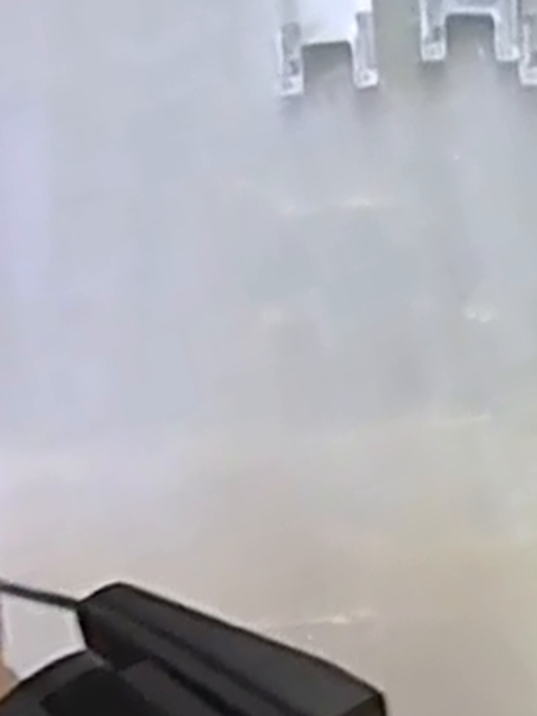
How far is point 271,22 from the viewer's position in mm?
552

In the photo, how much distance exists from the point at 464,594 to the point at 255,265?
0.472 ft

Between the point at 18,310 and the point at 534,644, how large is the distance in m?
0.222

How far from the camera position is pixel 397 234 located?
529 millimetres

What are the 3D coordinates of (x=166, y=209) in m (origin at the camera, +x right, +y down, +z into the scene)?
(-0.039, -0.057, 0.537)

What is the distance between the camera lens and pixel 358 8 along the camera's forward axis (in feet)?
1.816

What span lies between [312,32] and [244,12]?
0.029 metres

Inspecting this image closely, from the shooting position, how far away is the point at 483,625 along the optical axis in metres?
0.492

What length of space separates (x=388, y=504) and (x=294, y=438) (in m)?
0.041

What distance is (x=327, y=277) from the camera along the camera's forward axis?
0.528 meters

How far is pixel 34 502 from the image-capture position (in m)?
0.500

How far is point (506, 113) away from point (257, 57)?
10.0 cm

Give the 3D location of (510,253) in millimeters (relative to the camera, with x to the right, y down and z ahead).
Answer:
(91, -39, 522)

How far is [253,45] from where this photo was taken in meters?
0.550

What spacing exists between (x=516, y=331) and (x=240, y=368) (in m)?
0.102

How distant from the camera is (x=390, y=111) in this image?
1.788 feet

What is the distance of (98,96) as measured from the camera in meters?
0.552

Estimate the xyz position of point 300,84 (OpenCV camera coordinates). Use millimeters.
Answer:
(13, -107, 546)
